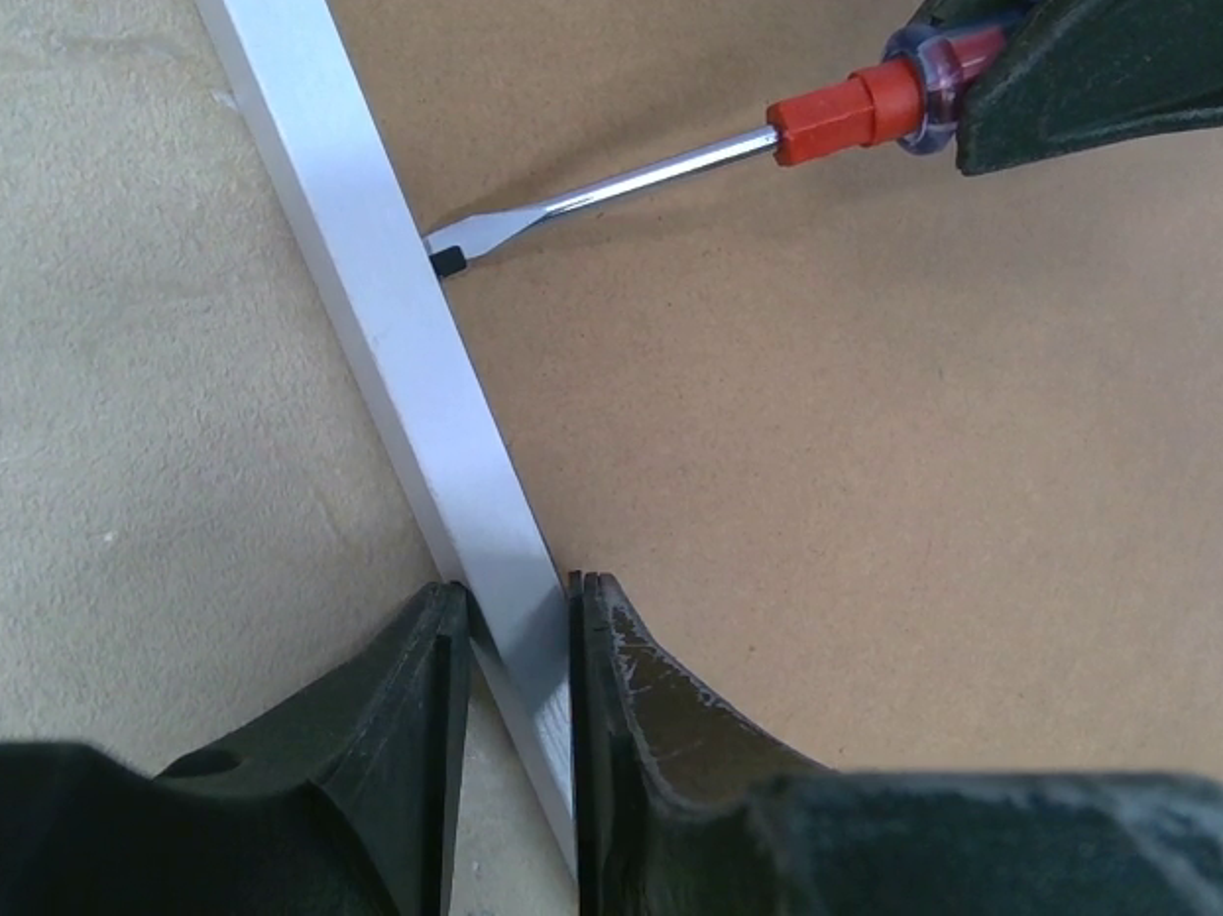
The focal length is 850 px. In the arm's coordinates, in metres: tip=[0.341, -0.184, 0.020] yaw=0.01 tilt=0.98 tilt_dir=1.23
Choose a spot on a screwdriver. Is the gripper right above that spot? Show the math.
Screwdriver: at (645, 170)
Going straight down, the gripper lands at: (523, 595)
Gap right in the image ≈ 0.020 m
Gap up in the image ≈ 0.077 m
Image right, in the arm's axes = (cos(yaw), sin(yaw)) = (cos(0.01), sin(0.01)) = (1.000, 0.010)
Image up, in the arm's axes = (-sin(yaw), cos(yaw)) = (-0.010, 1.000)
Move = gap right × image right + gap up × image up = 0.020 × (1.000, 0.010) + 0.077 × (-0.010, 1.000) = (0.019, 0.077) m
Target = tip + move = (0.341, -0.184) + (0.019, 0.077) = (0.360, -0.107) m
Distance to move = √(0.019² + 0.077²) = 0.079 m
Lined up (within 0.02 m)? 0.079 ≥ 0.02, so no
